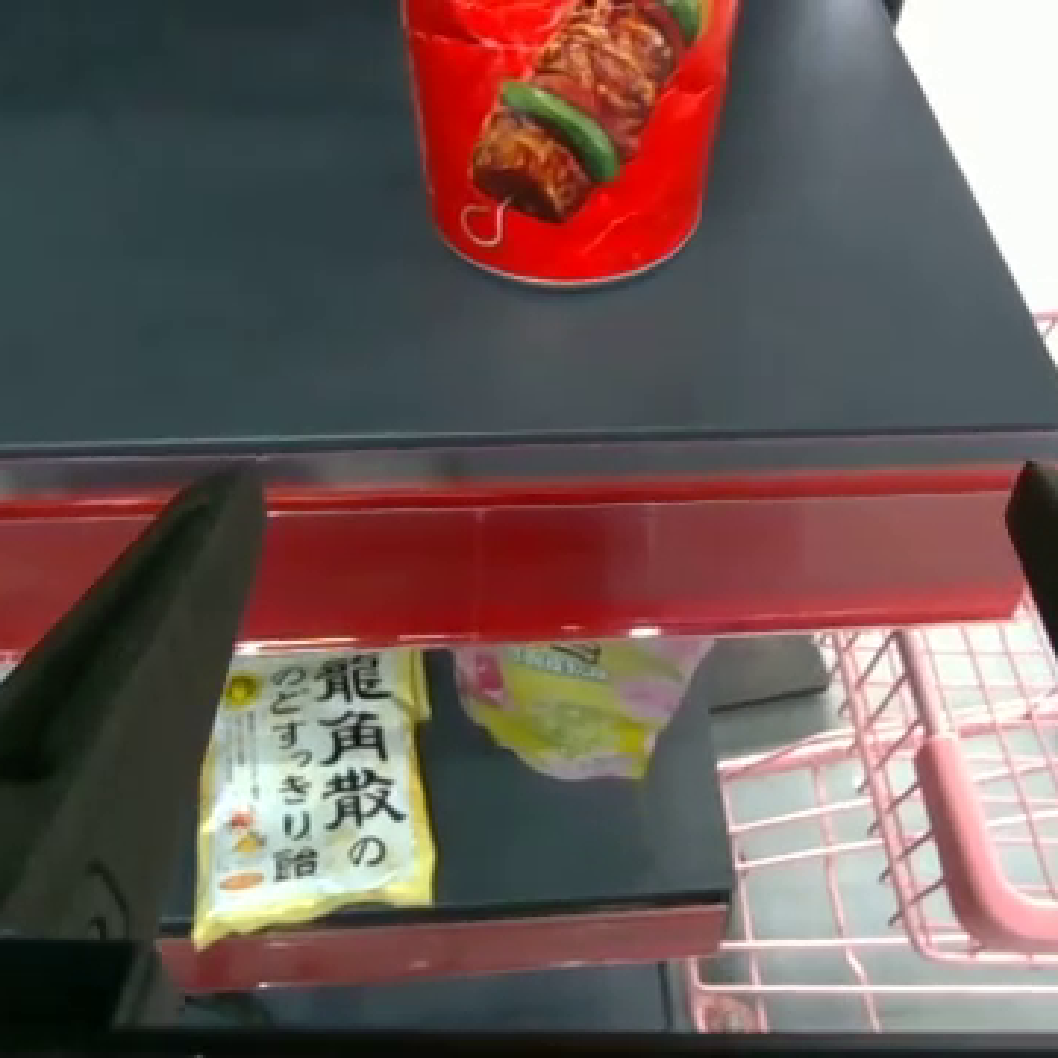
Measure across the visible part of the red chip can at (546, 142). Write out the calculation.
Real span ≈ 6.4 cm
Edge pixels: (421, 142), (712, 142)
Span in the image = 712 − 421 = 291 px
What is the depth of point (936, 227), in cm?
24.2
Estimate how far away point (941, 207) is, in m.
0.25
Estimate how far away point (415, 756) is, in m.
0.58
